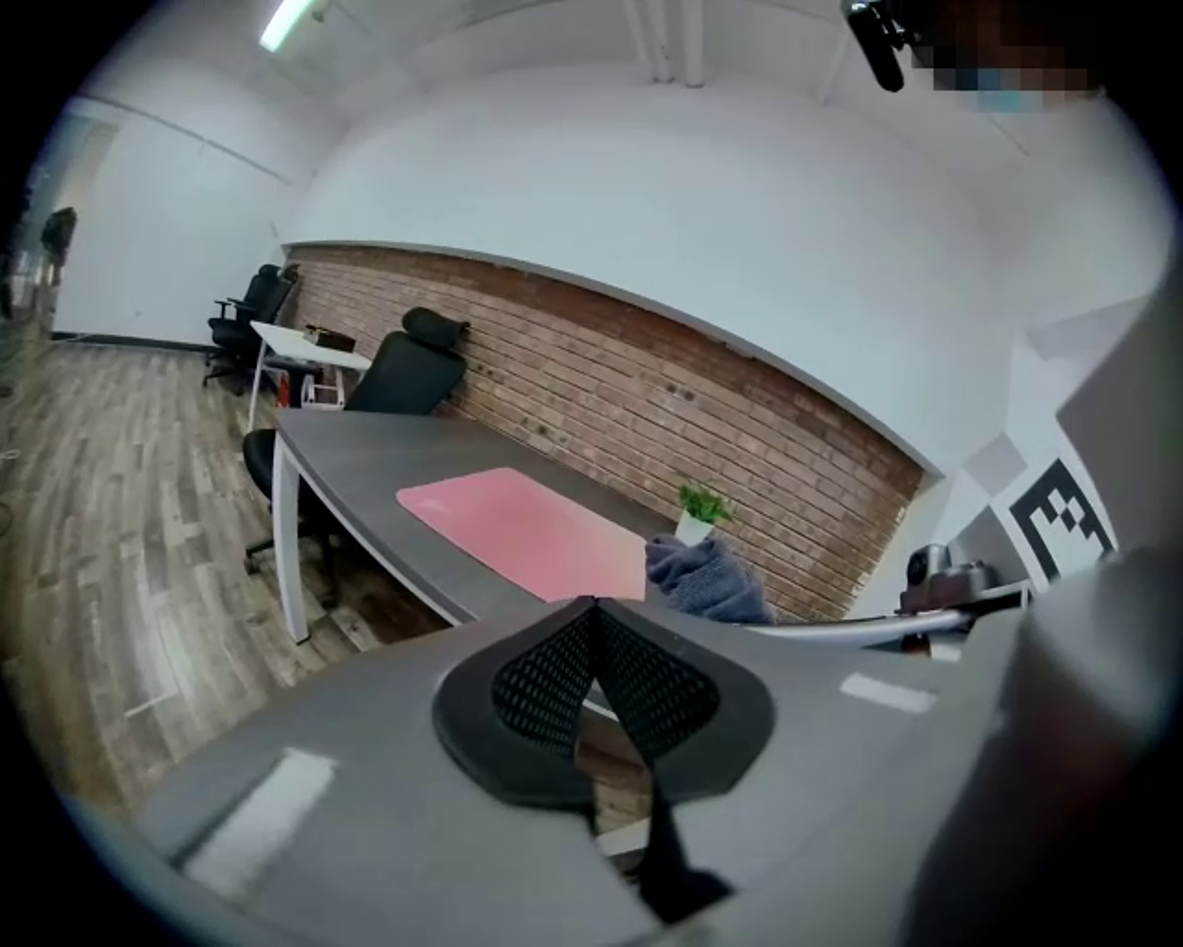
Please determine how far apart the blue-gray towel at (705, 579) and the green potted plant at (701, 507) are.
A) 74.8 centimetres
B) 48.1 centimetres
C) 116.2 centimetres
A) 74.8 centimetres
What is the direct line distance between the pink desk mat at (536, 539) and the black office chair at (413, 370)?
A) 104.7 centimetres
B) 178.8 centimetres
A) 104.7 centimetres
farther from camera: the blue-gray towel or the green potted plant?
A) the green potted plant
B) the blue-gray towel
A) the green potted plant
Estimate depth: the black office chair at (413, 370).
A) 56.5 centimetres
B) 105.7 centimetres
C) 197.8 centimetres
B) 105.7 centimetres
